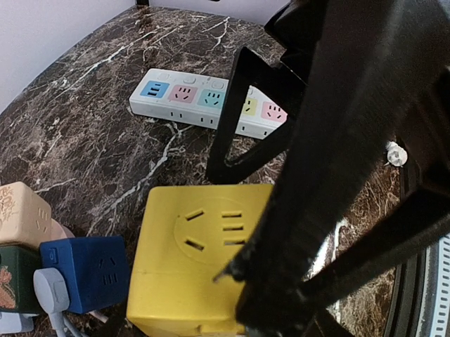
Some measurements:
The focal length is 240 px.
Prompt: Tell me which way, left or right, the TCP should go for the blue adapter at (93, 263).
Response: left

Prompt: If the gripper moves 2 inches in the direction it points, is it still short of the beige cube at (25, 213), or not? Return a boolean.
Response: true

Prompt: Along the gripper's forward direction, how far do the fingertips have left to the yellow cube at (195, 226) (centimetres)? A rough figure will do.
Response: 1 centimetre

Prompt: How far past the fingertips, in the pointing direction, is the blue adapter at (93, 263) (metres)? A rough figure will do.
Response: 0.05 metres

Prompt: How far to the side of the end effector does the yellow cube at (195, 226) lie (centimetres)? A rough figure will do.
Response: 1 centimetre left

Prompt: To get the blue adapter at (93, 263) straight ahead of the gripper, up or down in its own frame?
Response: down

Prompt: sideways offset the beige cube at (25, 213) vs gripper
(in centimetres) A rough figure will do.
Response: 18 centimetres left

